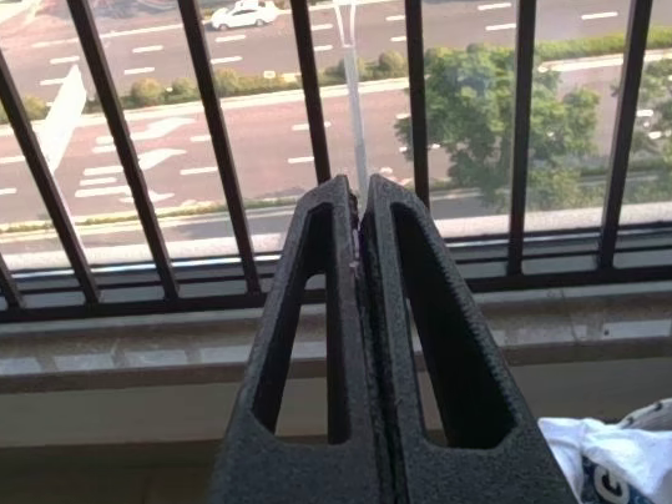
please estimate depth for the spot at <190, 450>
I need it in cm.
114.3 cm

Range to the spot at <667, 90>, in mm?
927 mm

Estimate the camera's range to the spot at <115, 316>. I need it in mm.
1070 mm

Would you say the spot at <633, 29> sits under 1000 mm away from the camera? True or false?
true

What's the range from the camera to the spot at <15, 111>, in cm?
91.7 cm

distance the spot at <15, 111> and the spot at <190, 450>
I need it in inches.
20.6 in

